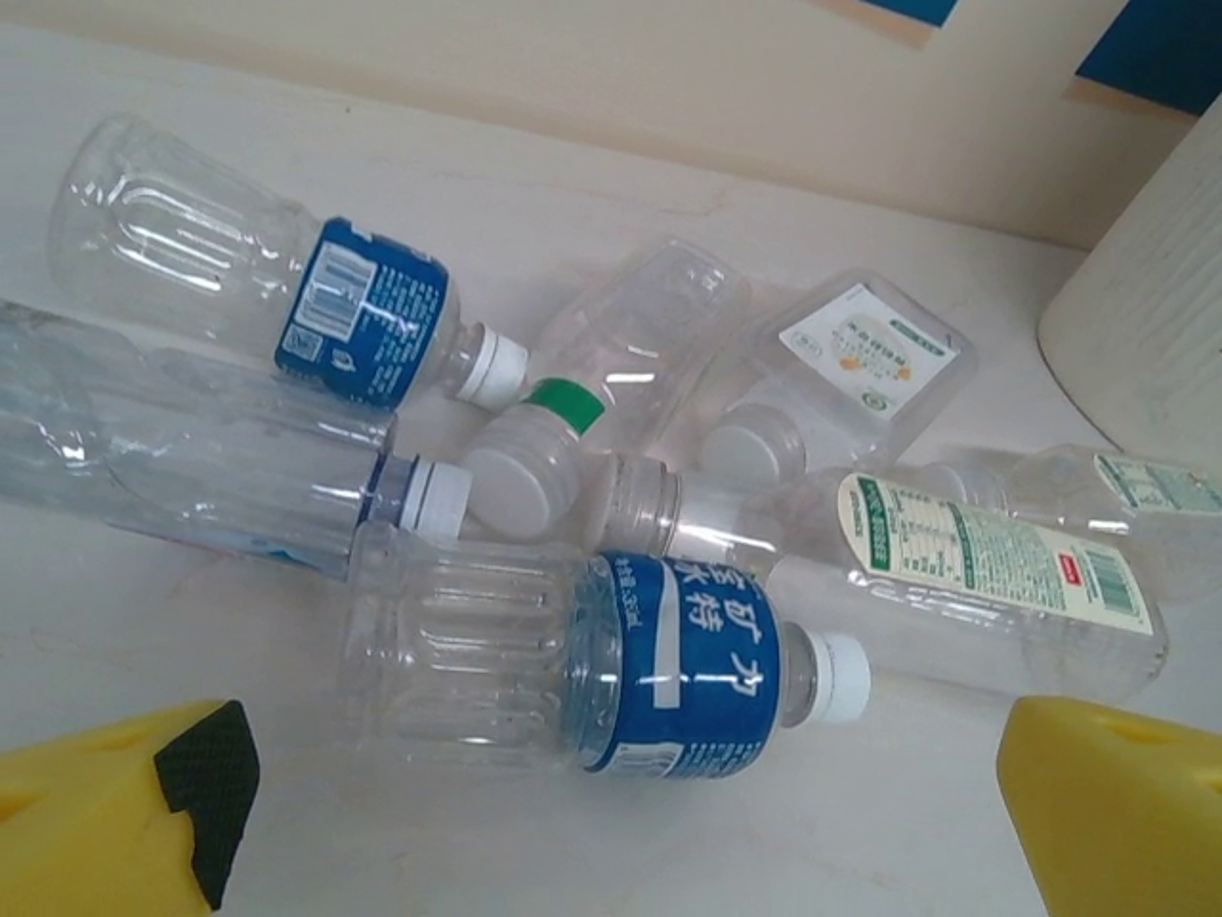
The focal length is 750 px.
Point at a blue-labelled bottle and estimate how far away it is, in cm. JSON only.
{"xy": [167, 444], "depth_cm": 20.8}
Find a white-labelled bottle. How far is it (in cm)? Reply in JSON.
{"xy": [957, 593], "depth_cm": 24.6}
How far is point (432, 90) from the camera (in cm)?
46.1
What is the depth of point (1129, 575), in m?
0.268
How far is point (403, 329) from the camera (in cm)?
26.1
